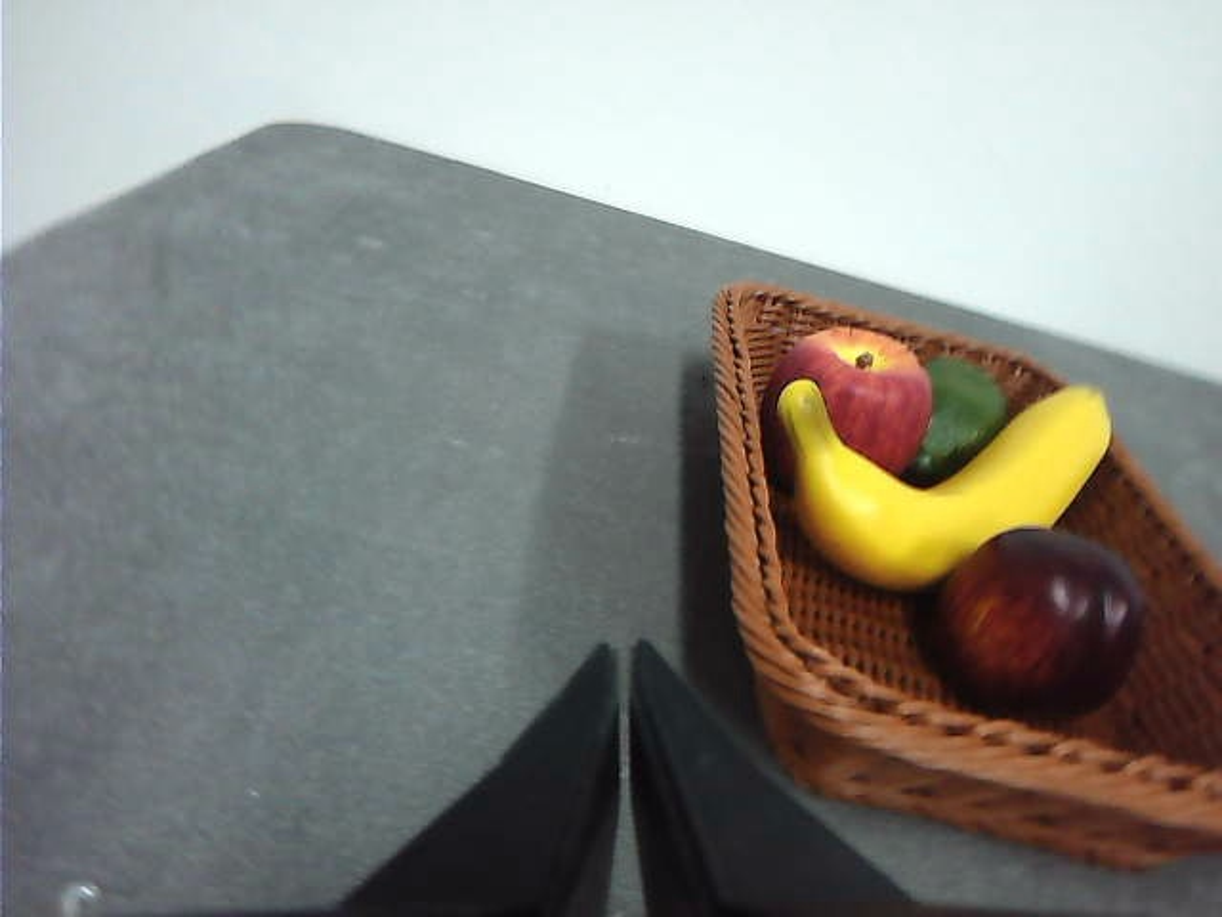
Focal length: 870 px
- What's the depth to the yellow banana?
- 12.7 inches
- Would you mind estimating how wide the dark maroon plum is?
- 2.7 inches
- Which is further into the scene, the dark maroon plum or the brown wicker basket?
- the dark maroon plum
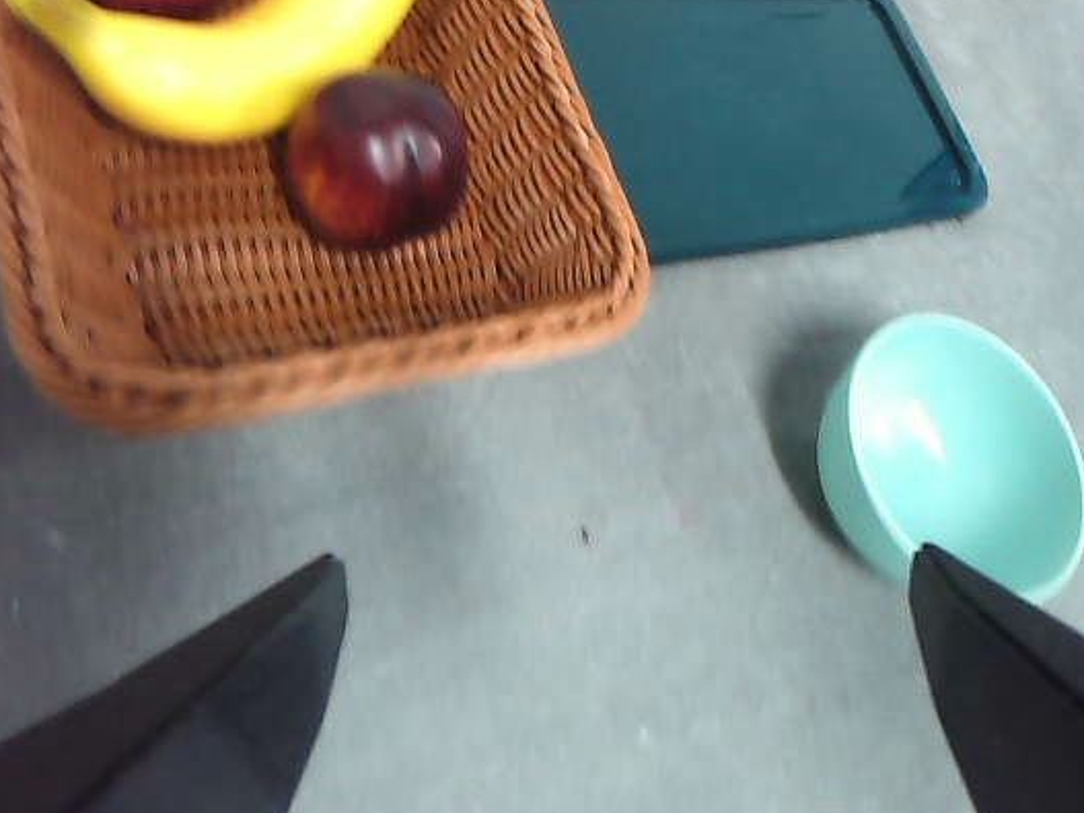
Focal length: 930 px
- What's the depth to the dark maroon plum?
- 12.0 inches
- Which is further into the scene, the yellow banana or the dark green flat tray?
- the dark green flat tray
